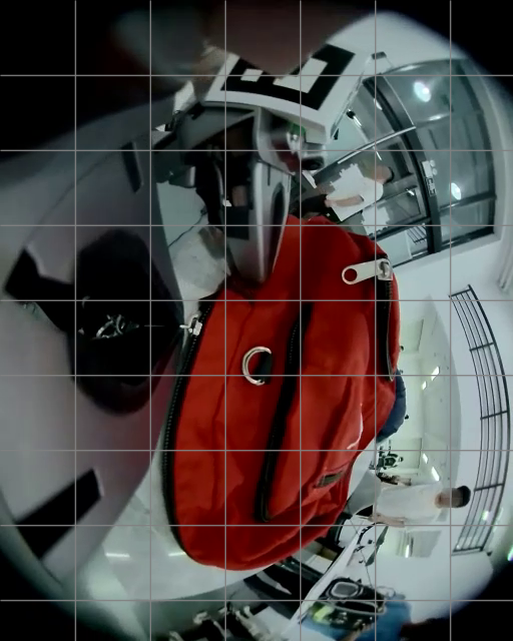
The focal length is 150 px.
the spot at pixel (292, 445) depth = 10 centimetres
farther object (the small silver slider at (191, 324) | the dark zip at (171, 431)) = the small silver slider
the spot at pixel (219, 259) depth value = 15 centimetres
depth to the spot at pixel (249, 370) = 13 centimetres
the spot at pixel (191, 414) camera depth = 9 centimetres
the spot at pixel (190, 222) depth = 14 centimetres
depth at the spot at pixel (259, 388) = 13 centimetres
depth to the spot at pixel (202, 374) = 10 centimetres
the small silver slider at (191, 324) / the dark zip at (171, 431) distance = 8 centimetres
